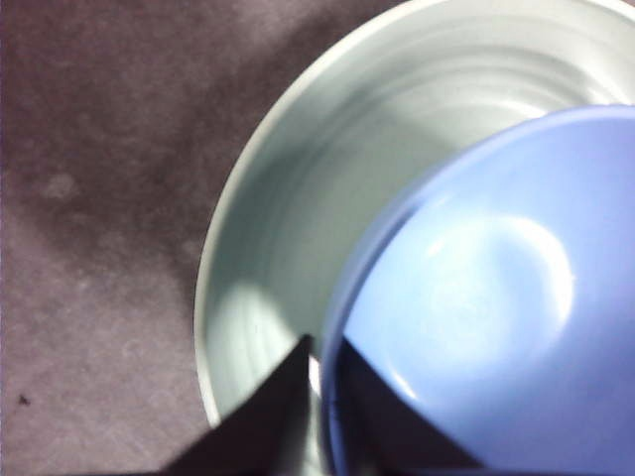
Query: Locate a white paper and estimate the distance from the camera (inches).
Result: I don't see a white paper.
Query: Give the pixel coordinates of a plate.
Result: (289, 198)
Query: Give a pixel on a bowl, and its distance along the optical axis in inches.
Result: (496, 298), 6.1 in
